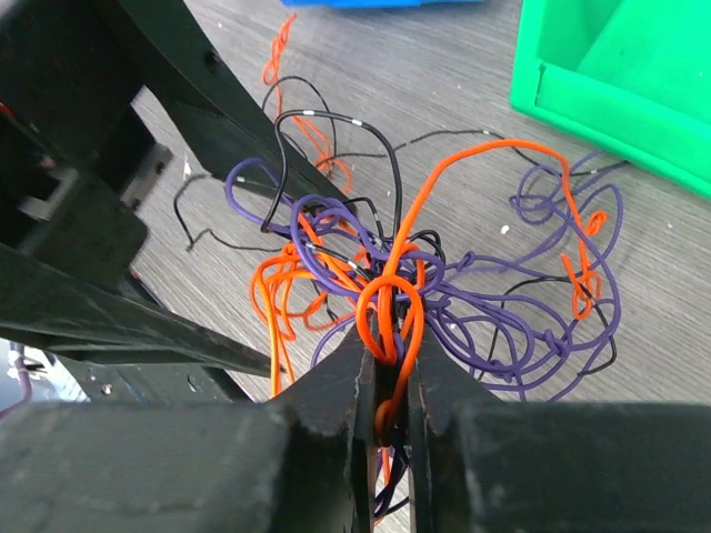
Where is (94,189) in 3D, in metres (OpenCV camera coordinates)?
(-0.090, -0.027, 0.176)

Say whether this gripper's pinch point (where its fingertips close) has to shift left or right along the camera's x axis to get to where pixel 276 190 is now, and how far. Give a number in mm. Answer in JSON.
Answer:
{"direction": "left", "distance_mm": 44}

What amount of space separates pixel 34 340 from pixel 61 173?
0.055 metres

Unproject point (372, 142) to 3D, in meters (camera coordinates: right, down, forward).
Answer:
(0.012, -0.082, 0.319)

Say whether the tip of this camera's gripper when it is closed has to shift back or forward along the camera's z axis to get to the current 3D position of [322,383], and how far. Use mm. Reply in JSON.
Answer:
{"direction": "back", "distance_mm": 60}

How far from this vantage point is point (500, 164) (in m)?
0.270

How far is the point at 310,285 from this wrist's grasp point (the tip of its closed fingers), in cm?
18.5

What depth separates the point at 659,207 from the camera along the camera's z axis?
22.3cm

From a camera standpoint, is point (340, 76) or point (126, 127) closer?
point (126, 127)

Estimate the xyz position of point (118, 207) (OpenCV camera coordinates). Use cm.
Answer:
(-8.8, -2.2, 18.9)

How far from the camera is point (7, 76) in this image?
137 millimetres

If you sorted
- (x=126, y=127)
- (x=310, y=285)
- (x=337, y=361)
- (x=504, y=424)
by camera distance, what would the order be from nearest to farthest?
(x=504, y=424) → (x=337, y=361) → (x=126, y=127) → (x=310, y=285)

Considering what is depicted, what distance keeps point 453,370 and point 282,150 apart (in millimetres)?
120

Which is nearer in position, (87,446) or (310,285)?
(87,446)

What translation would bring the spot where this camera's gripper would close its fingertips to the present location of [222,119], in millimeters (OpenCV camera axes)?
(-58, -70, 26)

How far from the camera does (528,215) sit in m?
0.258

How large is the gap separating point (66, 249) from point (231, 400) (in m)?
0.208

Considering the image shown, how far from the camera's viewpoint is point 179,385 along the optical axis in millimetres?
382

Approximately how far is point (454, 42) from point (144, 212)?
298mm

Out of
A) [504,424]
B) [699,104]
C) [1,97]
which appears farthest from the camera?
[699,104]

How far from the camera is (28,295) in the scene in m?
0.138

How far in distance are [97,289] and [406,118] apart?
218 mm

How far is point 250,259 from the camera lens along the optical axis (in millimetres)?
364

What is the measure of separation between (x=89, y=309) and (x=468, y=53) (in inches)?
9.88

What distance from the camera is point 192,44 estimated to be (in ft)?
0.540

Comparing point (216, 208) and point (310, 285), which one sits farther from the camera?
point (216, 208)

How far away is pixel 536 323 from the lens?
0.247 metres
